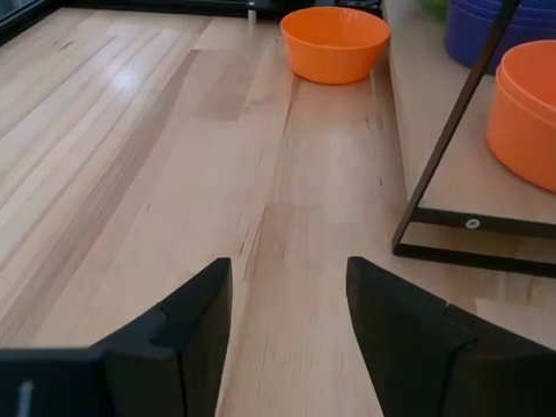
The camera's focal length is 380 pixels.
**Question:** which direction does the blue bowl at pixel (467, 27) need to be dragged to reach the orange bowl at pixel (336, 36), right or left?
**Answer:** Left

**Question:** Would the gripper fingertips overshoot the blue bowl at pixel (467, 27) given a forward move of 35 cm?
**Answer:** Yes

